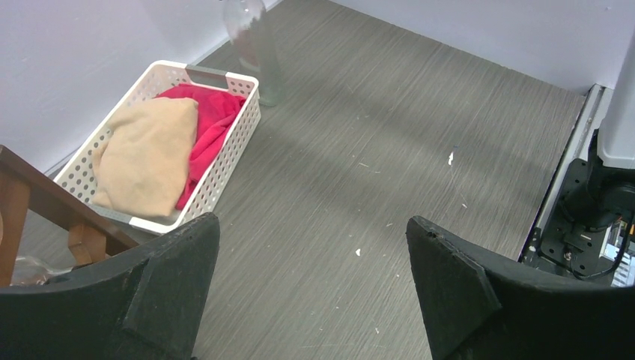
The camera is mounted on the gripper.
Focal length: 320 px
Note to self: check how much farther the spot at <442, 50> is from the camera than the spot at <272, 181>.
Answer: 16.3 cm
Is the camera more than 130 cm away from the spot at <492, 128>?
Answer: no
Give me the depth of the spot at <66, 111>.
Answer: 56.2 cm
As seen in the photo, which lies farther from the camera: the spot at <180, 19> or the spot at <550, 229>?
Answer: the spot at <180, 19>
